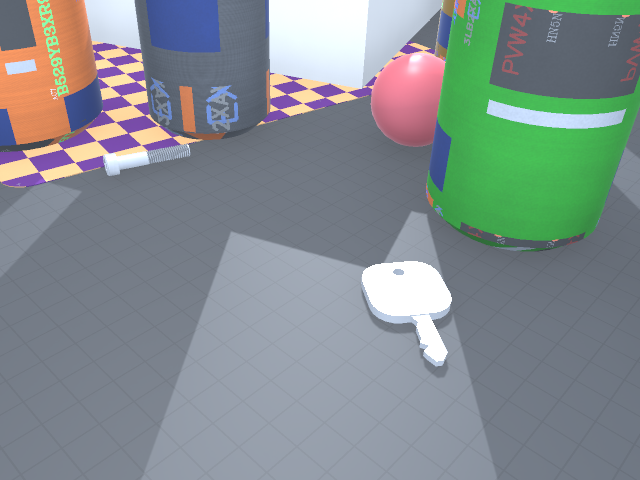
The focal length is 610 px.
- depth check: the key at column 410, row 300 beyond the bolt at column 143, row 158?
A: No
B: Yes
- A: No
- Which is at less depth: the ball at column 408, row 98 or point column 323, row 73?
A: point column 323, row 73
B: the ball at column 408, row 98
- B: the ball at column 408, row 98
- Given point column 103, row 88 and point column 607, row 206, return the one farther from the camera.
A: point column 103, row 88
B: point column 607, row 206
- A: point column 103, row 88
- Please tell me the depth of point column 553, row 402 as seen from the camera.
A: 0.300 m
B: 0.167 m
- B: 0.167 m
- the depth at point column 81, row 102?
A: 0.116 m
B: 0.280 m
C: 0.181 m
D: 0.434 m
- B: 0.280 m
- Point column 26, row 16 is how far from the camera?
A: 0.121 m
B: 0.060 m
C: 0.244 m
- C: 0.244 m
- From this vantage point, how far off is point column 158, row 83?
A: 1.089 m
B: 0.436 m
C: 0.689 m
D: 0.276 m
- D: 0.276 m
